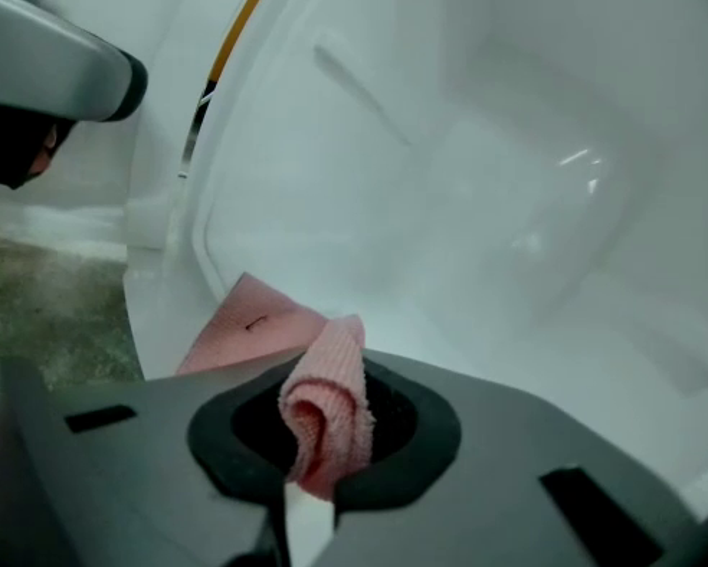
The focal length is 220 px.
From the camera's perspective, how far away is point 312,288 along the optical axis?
0.615ft

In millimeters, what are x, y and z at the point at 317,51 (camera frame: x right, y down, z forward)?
(-17, -118, 72)

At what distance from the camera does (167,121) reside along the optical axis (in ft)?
0.24

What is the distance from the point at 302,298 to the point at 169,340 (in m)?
0.10

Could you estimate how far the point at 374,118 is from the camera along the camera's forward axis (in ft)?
0.43

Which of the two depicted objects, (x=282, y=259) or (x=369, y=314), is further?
(x=369, y=314)

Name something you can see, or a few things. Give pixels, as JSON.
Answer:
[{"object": "pink cloth", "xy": [330, 413]}]

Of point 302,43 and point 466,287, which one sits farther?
point 466,287

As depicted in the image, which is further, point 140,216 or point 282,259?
point 282,259

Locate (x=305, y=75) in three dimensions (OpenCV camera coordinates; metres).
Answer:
(-0.024, -0.109, 0.081)

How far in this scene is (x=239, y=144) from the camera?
0.09 m

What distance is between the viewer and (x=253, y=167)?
0.359ft

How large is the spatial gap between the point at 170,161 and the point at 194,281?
0.258 feet

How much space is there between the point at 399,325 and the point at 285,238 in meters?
0.14

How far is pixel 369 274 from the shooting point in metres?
0.23

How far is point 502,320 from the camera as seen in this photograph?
0.18 meters

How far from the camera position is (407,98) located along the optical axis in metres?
0.13

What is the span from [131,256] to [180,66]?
12.8 cm
